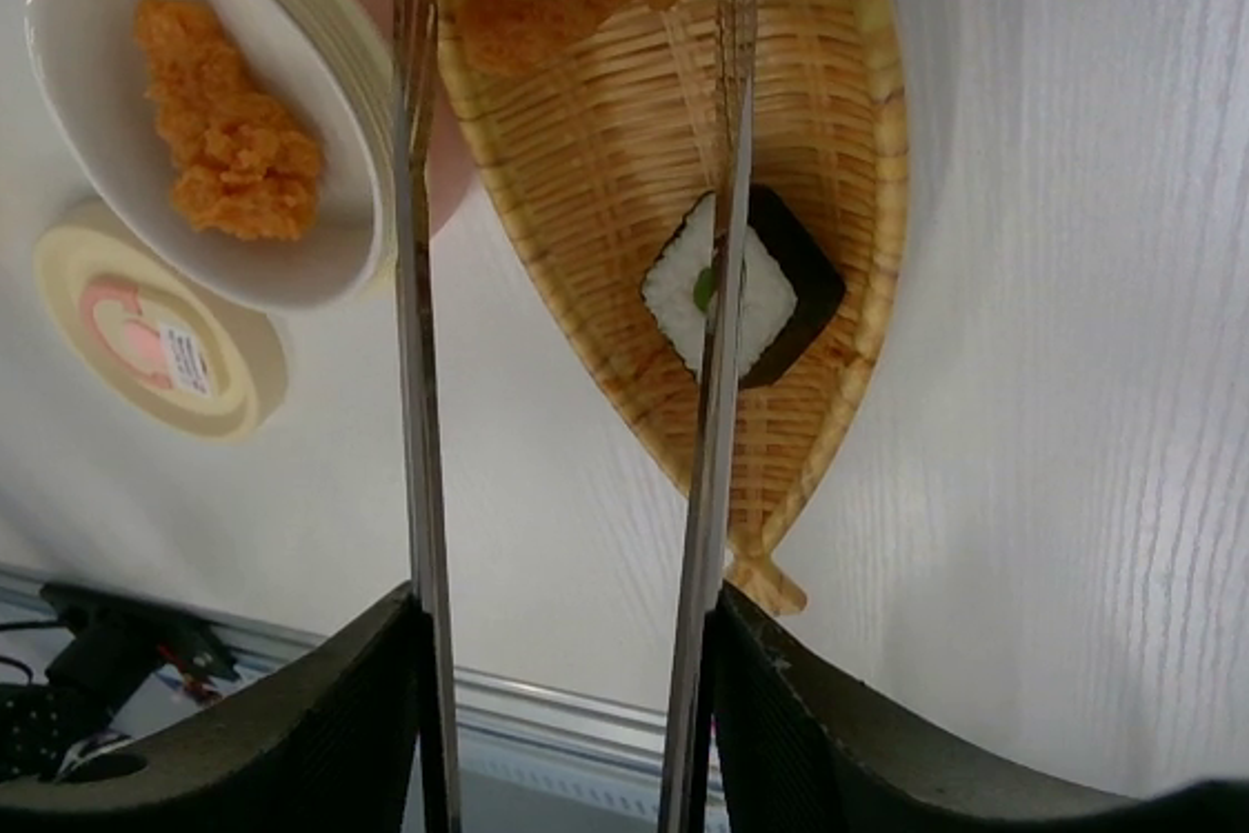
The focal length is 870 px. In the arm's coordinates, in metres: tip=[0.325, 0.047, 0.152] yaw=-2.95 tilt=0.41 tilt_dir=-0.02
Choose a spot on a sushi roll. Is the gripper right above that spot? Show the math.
Sushi roll: pixel (792, 298)
Where the gripper would land: (767, 215)
Error right in the image: about 0.016 m
Error up in the image: about 0.002 m
Image right, in the arm's axes = (cos(yaw), sin(yaw)) = (cos(-2.95), sin(-2.95)) = (-0.982, -0.190)
Image up, in the arm's axes = (-sin(yaw), cos(yaw)) = (0.190, -0.982)
Move = error right * image right + error up * image up = 0.016 * (-0.982, -0.190) + 0.002 * (0.190, -0.982) = (-0.015, -0.005) m
New position = tip + move = (0.325, 0.047) + (-0.015, -0.005) = (0.310, 0.042) m
Length of the move = sqrt((-0.015)^2 + (-0.005)^2) = 0.016 m
Lined up (within 0.02 m)? 0.016 < 0.02, so yes
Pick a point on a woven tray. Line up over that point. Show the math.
Woven tray: pixel (594, 154)
Where the gripper would land: (767, 215)
Error right in the image: about -0.046 m
Error up in the image: about 0.014 m
Image right, in the arm's axes = (cos(yaw), sin(yaw)) = (cos(-2.95), sin(-2.95)) = (-0.982, -0.190)
Image up, in the arm's axes = (-sin(yaw), cos(yaw)) = (0.190, -0.982)
Move = error right * image right + error up * image up = -0.046 * (-0.982, -0.190) + 0.014 * (0.190, -0.982) = (0.048, -0.005) m
New position = tip + move = (0.325, 0.047) + (0.048, -0.005) = (0.373, 0.042) m
Length of the move = sqrt(0.048^2 + (-0.005)^2) = 0.048 m
Lined up to begin with (within 0.02 m)? 0.048 >= 0.02, so no
